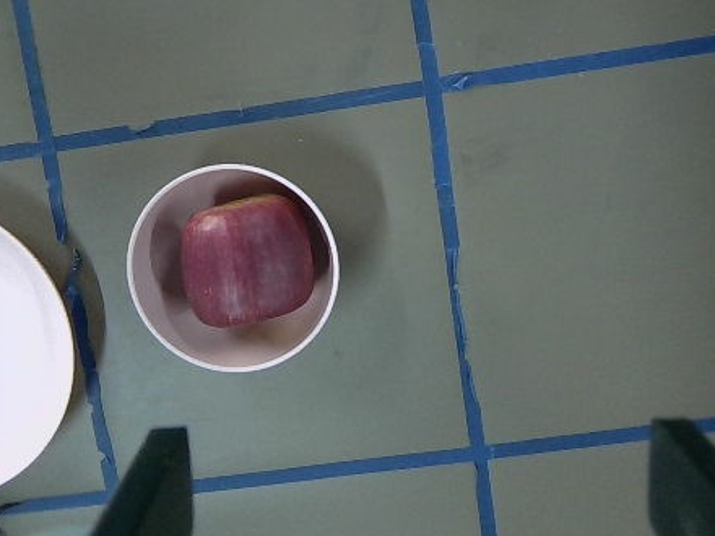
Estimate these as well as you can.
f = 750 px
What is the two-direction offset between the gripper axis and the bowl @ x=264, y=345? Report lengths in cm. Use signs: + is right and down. [-7.0, 7.3]
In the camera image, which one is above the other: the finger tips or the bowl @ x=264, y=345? the bowl @ x=264, y=345
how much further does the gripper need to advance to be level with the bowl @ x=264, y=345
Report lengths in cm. 27.2
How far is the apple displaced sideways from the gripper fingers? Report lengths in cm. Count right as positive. -7.5
